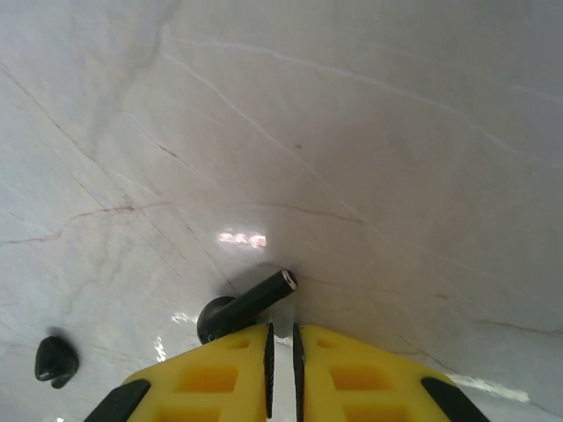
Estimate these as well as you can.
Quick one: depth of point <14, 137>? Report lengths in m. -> 0.099 m
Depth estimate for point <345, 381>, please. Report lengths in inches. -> 2.7 in
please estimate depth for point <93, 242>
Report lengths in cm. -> 10.7 cm
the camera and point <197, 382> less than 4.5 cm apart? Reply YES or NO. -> NO
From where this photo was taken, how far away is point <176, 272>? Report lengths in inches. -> 3.9 in
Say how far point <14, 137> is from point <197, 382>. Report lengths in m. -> 0.087 m
